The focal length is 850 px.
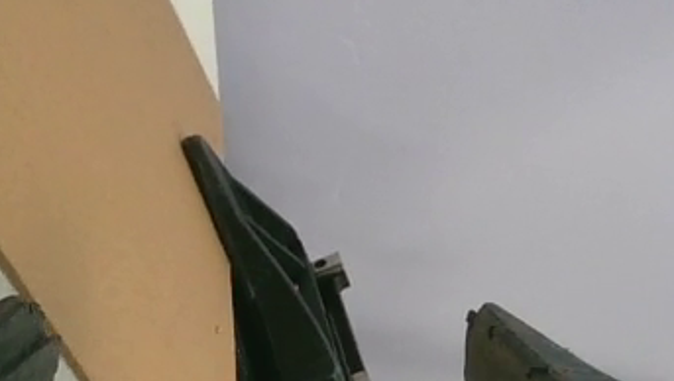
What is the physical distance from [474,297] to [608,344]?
15.8 centimetres

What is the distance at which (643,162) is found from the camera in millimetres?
849

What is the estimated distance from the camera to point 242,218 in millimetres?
360

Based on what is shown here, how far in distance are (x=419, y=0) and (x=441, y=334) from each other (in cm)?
38.8

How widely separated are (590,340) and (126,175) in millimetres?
786

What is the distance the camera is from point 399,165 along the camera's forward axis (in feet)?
2.952

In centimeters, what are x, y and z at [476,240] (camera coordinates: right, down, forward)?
(14.8, 5.4, 92.1)

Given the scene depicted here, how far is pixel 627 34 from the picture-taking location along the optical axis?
2.597 ft

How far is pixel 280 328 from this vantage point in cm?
34.1

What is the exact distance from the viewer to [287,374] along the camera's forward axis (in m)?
0.333

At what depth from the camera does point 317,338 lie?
1.114 feet

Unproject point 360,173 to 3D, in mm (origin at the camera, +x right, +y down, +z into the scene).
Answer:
(24, -17, 916)

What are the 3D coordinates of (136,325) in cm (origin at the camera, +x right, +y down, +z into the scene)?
(-5.6, 3.8, 23.3)

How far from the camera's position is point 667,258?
0.895m

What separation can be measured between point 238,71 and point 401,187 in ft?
0.692

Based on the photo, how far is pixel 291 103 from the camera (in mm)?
894
